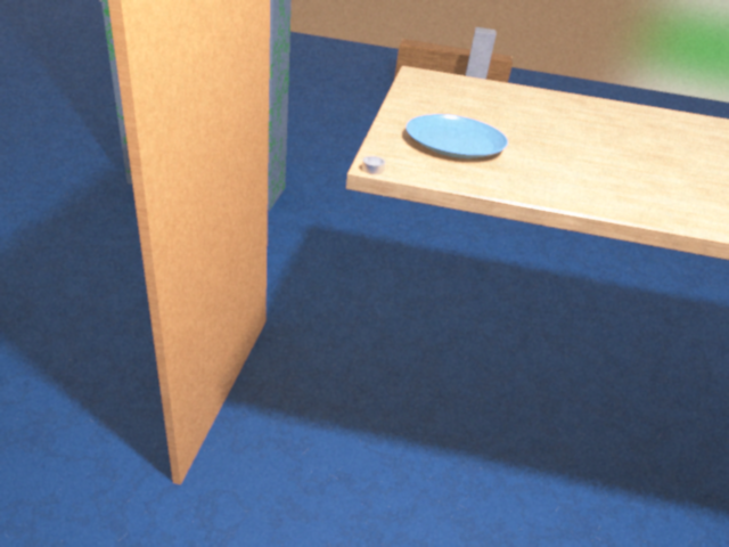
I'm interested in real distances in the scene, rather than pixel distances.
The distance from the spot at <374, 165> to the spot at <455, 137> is 24 cm.
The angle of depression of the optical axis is 35°.
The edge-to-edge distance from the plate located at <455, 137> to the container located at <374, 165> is 10 cm.
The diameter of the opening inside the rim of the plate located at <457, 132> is 18 cm.
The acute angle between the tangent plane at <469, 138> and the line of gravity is 90°.
